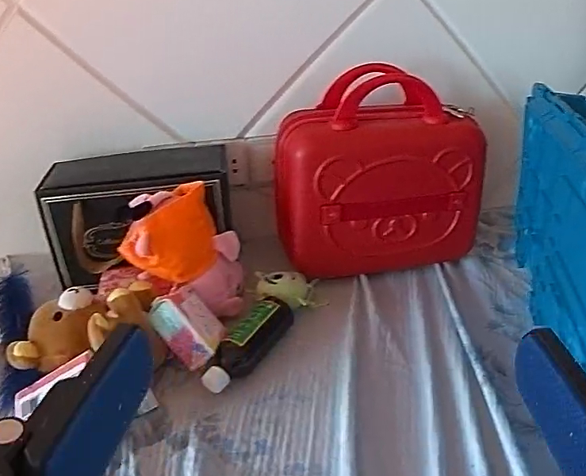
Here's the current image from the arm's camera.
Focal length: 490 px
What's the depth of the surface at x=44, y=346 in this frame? 19.4 inches
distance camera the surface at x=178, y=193 23.4 inches
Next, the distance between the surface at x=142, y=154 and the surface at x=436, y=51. 19.0 inches
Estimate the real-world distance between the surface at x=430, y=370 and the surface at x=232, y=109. 18.2 inches
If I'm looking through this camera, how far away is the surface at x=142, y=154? 27.3 inches
